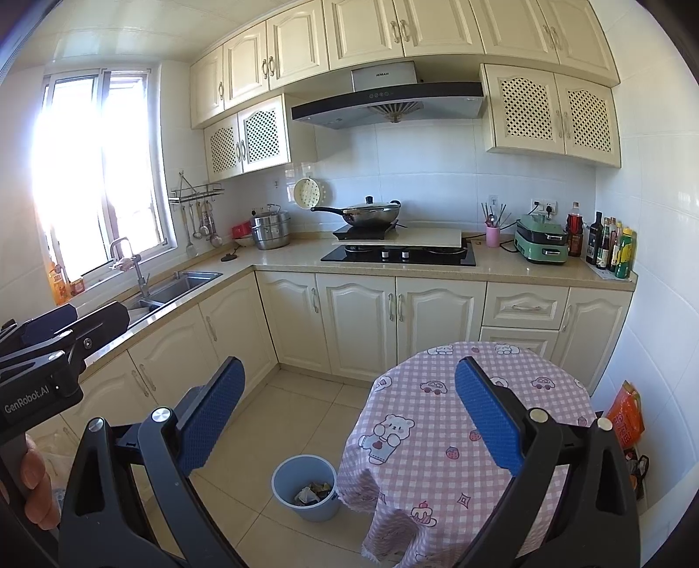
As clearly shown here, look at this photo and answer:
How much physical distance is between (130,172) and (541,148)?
2.312 metres

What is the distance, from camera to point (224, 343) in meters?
1.281

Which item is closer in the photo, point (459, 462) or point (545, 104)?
point (459, 462)

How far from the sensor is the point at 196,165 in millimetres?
1577

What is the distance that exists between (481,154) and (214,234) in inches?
73.25

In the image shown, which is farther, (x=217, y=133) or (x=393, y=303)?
(x=217, y=133)

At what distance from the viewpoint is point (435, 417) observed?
1.692 ft

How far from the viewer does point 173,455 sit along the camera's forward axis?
0.183 ft

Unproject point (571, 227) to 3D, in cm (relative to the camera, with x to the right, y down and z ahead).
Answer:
(117.3, -29.9, 104.3)

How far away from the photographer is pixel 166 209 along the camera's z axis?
1.438 meters

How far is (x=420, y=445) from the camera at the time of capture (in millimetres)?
453

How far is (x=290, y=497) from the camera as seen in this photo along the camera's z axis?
81.9cm

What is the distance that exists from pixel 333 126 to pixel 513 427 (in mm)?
1695

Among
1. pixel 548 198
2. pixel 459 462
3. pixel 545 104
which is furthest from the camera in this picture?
pixel 548 198

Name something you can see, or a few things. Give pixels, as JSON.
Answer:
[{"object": "small table", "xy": [463, 420]}]

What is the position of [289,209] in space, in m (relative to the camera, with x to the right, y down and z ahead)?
(-0.439, -0.548, 1.906)

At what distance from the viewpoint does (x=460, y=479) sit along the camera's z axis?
357mm

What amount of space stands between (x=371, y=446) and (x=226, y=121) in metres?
1.961
